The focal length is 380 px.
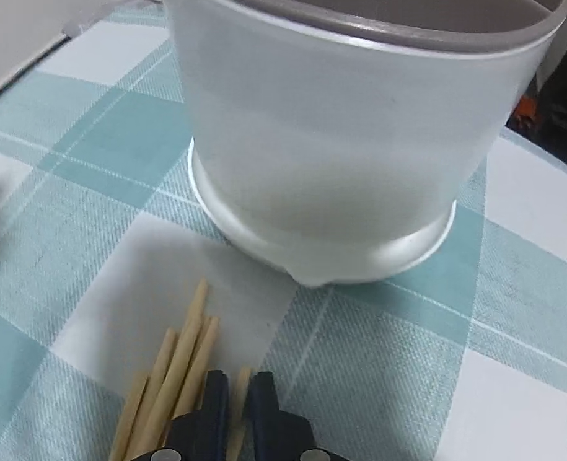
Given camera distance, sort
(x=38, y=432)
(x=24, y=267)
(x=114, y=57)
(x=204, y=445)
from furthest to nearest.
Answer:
(x=114, y=57), (x=24, y=267), (x=38, y=432), (x=204, y=445)

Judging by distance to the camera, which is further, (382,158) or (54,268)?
(54,268)

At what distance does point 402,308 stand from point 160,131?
0.141m

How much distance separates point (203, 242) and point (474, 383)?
0.399ft

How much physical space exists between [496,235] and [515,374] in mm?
67

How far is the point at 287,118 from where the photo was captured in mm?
81

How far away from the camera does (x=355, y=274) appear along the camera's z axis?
0.130 meters

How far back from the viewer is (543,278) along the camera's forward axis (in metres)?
0.156

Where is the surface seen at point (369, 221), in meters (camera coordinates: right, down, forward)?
(0.025, -0.003, 0.109)

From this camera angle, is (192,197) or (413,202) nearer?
(413,202)

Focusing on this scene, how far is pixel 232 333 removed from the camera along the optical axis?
130mm

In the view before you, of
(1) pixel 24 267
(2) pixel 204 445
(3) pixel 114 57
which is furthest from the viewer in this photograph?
(3) pixel 114 57

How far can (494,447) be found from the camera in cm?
11.2

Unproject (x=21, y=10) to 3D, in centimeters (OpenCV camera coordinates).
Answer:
(-64.0, -60.7, 69.5)

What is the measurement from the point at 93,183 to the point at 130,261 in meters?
0.048

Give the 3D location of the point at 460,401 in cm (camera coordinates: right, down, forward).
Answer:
(6.9, 6.1, 12.3)

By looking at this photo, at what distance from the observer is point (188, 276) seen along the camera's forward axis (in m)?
0.141

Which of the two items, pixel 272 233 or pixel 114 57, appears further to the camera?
pixel 114 57

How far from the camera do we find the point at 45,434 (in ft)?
0.331

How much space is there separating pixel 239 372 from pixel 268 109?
0.086 m

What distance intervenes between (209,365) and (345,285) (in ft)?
0.194

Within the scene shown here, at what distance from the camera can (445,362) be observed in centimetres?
13.1

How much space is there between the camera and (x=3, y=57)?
2.369 feet
